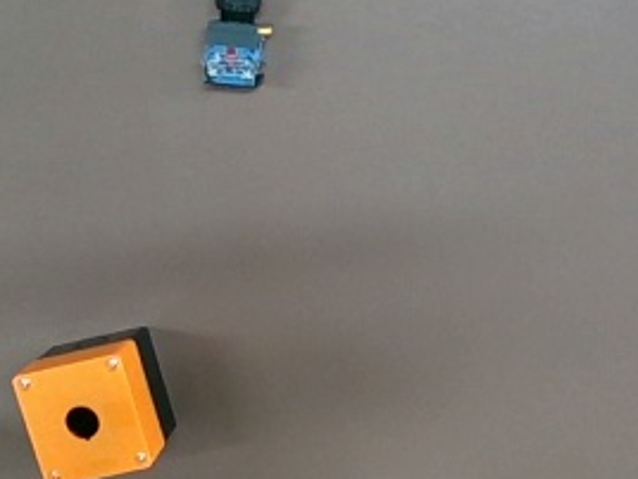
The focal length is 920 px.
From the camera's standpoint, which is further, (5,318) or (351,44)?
(5,318)

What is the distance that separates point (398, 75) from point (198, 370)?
9.69 inches

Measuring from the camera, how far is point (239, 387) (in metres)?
0.654

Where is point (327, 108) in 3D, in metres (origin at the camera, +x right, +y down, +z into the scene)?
(0.007, -0.086, 0.609)

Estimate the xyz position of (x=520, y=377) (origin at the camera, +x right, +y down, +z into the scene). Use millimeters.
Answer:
(140, 96, 631)

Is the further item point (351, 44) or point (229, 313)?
point (229, 313)

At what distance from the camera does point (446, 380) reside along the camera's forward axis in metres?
0.637

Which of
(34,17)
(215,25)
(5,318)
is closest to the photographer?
(215,25)

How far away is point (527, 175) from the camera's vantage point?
60.3cm

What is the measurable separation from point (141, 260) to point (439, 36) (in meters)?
0.251

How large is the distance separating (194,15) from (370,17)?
0.114 meters

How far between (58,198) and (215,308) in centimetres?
12.8

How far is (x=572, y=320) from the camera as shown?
619mm

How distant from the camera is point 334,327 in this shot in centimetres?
63.8

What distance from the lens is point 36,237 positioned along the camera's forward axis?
2.125ft

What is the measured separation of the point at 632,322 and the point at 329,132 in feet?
0.798

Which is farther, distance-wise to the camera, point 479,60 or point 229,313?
point 229,313

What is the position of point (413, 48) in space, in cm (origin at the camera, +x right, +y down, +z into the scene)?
(6.2, -12.4, 59.5)

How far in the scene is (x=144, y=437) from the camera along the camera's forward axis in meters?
0.601

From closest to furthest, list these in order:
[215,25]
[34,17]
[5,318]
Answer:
1. [215,25]
2. [34,17]
3. [5,318]

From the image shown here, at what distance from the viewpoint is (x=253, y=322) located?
644mm

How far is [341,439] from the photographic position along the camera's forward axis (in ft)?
2.146

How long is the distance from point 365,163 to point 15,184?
0.236m
